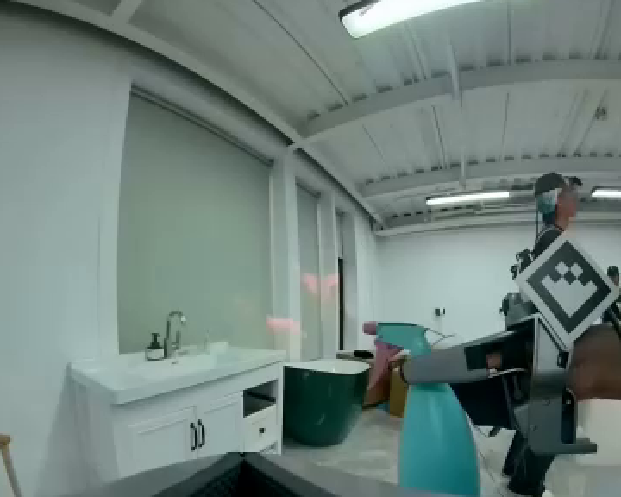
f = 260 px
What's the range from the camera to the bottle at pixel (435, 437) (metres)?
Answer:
about 0.191 m
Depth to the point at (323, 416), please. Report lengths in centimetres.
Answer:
about 161.8 cm
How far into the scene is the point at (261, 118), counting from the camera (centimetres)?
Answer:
about 250.1 cm
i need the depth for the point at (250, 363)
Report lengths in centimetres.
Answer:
about 111.7 cm
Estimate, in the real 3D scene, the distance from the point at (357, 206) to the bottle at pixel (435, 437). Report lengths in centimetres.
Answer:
about 458.0 cm
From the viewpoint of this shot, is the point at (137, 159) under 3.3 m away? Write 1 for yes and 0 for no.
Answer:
1
